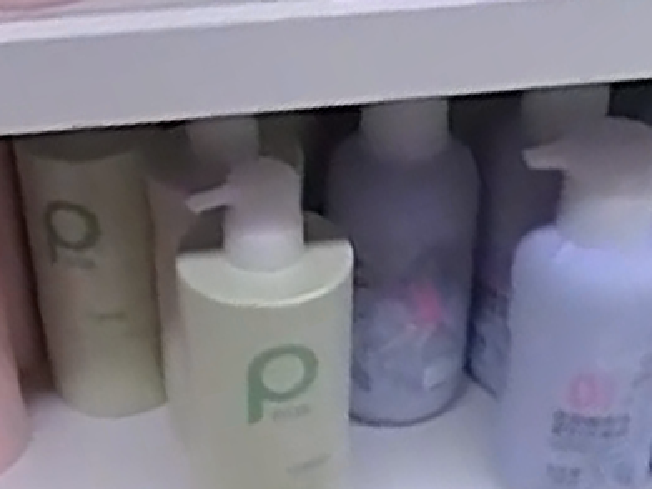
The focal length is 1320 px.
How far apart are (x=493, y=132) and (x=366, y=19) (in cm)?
22.5

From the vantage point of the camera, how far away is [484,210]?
68.6 cm

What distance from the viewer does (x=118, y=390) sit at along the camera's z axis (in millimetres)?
747

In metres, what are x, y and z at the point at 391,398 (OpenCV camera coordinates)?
(0.036, 0.084, 0.726)

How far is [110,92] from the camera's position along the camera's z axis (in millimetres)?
440

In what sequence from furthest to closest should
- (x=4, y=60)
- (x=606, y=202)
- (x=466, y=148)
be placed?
(x=466, y=148) → (x=606, y=202) → (x=4, y=60)

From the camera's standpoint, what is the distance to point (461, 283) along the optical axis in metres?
0.701

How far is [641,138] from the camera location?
60.7 centimetres

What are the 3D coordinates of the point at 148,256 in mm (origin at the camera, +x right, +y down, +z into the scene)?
(-92, 6, 684)

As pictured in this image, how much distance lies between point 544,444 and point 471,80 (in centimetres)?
25.3

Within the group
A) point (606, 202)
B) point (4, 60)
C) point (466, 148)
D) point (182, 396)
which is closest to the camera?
point (4, 60)

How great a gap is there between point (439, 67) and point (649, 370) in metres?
0.232

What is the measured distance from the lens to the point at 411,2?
1.507ft

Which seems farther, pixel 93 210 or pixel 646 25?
pixel 93 210

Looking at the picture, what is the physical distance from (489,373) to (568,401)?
0.353 feet

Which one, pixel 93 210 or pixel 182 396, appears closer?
pixel 93 210

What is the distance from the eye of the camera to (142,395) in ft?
2.462

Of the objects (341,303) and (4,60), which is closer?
(4,60)

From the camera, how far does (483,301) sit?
0.728m

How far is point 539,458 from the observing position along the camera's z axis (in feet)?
2.180

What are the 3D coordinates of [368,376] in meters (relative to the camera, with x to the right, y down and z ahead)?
(0.023, 0.071, 0.711)

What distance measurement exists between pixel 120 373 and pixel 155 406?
3.4 cm

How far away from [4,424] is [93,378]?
0.056 meters
